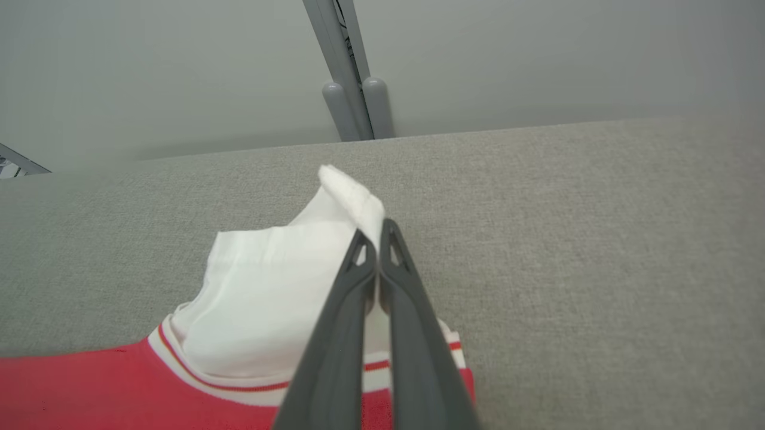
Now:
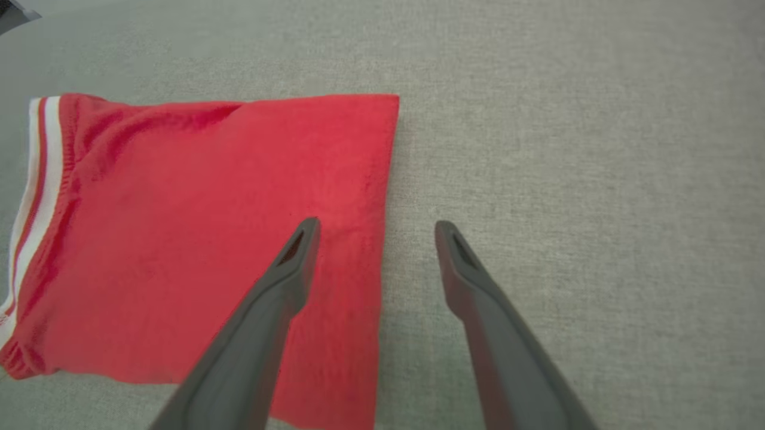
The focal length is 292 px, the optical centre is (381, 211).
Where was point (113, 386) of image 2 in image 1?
out of view
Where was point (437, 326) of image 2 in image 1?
out of view
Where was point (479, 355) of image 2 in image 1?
on the gripper
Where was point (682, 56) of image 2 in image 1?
[680, 398]
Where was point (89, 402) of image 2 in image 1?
out of view
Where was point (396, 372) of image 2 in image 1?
out of view
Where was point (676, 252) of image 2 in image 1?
out of view
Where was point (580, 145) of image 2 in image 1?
out of view
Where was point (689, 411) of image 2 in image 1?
out of view
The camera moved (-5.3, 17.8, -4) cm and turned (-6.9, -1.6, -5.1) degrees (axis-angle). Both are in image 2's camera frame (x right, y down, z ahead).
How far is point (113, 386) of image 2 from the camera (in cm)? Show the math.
Match in image 1: out of view, so can't triangulate
Depth ≈ 15.0 cm
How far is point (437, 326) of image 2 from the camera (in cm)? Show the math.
Match in image 1: out of view, so can't triangulate
Depth ≈ 13.3 cm
